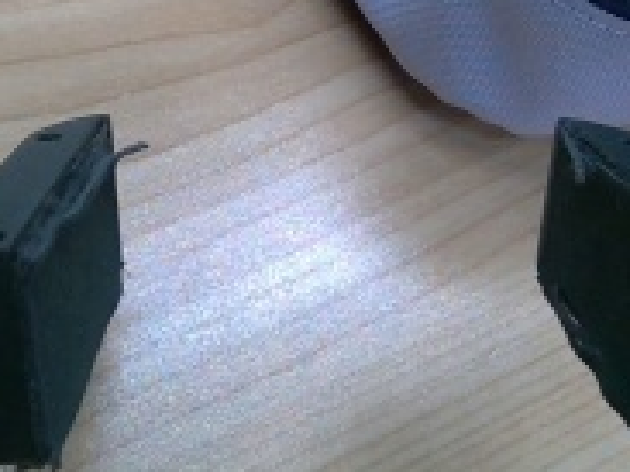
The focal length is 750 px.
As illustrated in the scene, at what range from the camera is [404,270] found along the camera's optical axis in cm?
13.6

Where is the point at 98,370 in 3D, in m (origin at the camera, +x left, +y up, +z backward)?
(0.033, -0.020, -0.114)

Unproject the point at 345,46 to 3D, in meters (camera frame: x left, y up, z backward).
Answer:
(-0.007, 0.041, -0.158)

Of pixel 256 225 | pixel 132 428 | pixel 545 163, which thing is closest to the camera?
pixel 132 428

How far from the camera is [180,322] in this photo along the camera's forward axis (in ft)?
0.396

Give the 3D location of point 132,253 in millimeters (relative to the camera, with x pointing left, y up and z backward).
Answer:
(30, -3, -124)

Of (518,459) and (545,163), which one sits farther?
(545,163)

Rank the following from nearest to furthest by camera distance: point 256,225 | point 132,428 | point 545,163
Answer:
point 132,428, point 256,225, point 545,163

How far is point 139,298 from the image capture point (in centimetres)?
12.1

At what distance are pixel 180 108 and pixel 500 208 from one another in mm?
65

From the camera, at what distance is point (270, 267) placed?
129mm

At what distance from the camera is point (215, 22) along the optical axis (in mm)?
151

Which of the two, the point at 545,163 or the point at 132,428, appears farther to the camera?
the point at 545,163

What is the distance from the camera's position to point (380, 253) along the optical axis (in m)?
0.137

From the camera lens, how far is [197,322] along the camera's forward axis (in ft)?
0.399

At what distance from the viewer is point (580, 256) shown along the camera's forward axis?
96 mm

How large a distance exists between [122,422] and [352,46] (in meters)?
0.091

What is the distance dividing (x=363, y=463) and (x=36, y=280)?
6.6cm

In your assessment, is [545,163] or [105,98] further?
[545,163]

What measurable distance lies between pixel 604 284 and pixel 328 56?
0.275ft

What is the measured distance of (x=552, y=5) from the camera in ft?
0.396

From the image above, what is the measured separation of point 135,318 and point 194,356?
11mm

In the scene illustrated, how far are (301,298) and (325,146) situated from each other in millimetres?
32
